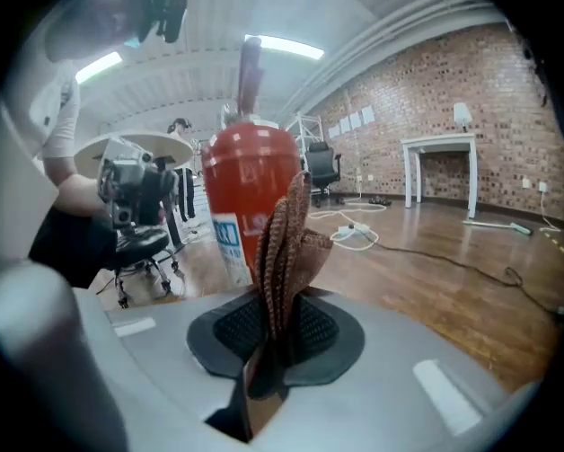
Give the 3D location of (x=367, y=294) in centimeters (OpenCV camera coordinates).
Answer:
(24.2, 19.4, 32.4)

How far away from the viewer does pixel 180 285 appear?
464 mm

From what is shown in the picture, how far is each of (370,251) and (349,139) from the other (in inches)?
92.89

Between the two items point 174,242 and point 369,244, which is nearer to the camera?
point 369,244

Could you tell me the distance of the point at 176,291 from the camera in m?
0.425

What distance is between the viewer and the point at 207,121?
3076 mm

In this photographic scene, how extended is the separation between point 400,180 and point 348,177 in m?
0.991

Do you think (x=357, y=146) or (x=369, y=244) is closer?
(x=369, y=244)

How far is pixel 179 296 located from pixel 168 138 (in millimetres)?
765

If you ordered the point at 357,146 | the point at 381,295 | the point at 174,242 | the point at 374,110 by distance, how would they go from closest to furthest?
the point at 381,295
the point at 174,242
the point at 374,110
the point at 357,146

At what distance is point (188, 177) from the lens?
1.441m

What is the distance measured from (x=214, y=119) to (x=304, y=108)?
2555 millimetres

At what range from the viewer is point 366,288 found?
34.3cm

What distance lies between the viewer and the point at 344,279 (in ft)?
1.330

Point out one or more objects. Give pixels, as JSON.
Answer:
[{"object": "brown knitted cloth", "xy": [287, 237]}]

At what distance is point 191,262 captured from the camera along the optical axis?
65.2cm

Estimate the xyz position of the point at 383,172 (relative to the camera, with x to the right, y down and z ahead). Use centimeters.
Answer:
(150.9, -80.0, 166.4)

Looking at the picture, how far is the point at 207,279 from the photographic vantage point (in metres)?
0.510
